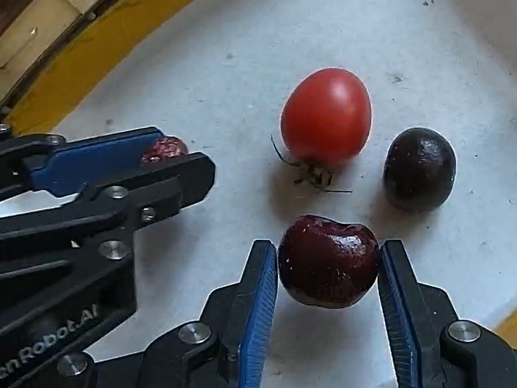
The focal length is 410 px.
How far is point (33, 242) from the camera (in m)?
0.08
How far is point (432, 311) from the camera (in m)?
0.09
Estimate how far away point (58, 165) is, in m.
0.12
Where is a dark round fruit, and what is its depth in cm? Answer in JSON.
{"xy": [418, 168], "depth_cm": 12.8}
